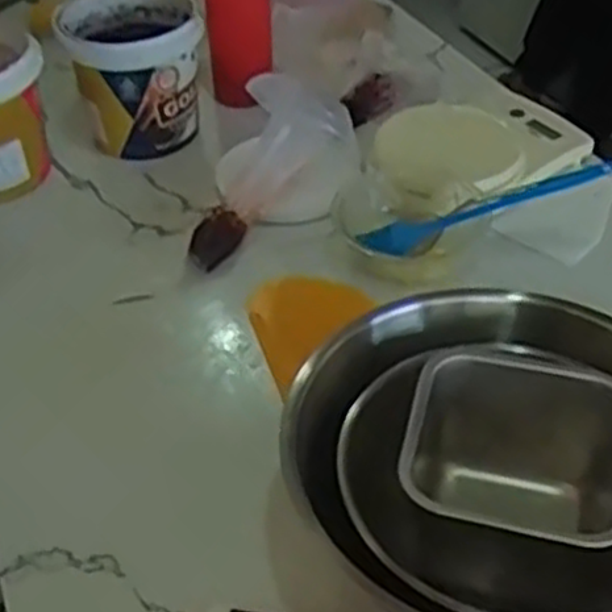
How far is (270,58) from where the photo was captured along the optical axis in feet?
2.940

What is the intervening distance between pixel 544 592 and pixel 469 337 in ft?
0.477

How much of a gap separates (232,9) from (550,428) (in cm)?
50.4

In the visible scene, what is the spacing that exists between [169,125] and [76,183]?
0.101 meters

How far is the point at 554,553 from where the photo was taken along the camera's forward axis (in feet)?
1.643

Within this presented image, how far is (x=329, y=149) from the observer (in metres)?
0.773

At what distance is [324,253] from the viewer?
0.736 meters

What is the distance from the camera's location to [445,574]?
50.9cm

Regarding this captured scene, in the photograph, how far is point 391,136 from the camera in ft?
2.615

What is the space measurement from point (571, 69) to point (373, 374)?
5.761 feet

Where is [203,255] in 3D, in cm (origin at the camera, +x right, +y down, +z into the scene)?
(-8.4, -4.1, 73.4)

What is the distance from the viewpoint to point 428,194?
757mm

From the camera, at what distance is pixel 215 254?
2.423 feet

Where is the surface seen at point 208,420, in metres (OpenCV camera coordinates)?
(-0.077, 0.090, 0.712)

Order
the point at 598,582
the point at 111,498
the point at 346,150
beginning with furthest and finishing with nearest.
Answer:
the point at 346,150 > the point at 111,498 > the point at 598,582

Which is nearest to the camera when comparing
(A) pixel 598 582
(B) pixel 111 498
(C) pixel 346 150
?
(A) pixel 598 582

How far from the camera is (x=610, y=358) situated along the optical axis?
1.665 ft

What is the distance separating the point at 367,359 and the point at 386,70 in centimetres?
40.7

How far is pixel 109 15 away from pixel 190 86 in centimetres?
10.3

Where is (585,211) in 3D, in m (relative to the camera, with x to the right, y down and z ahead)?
(0.235, -0.080, 0.783)

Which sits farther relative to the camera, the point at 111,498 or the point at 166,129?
the point at 166,129

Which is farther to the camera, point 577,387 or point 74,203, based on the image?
point 74,203

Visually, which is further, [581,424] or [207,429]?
[207,429]
